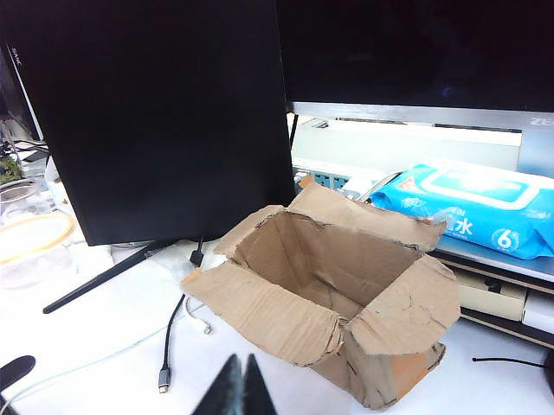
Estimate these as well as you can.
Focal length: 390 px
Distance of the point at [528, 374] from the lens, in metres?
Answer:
0.426 m
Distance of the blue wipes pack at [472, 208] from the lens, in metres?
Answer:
0.432 m
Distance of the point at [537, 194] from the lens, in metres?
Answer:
0.436 m
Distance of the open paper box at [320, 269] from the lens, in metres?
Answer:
0.519 m
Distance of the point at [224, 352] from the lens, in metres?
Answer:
0.494 m
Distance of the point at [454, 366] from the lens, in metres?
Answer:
0.447 m
